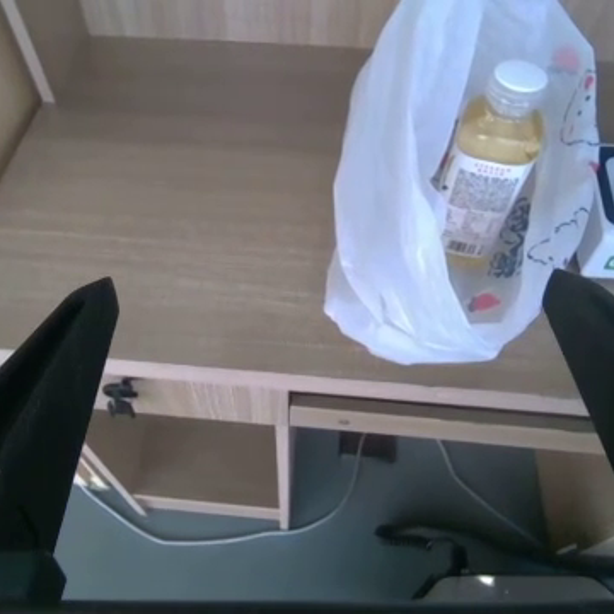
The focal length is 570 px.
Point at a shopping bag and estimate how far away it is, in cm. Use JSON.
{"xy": [388, 254], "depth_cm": 37.1}
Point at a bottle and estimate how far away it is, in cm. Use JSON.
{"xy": [493, 162], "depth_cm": 40.8}
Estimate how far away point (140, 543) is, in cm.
102.2
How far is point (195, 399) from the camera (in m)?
0.535
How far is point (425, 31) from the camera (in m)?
0.379
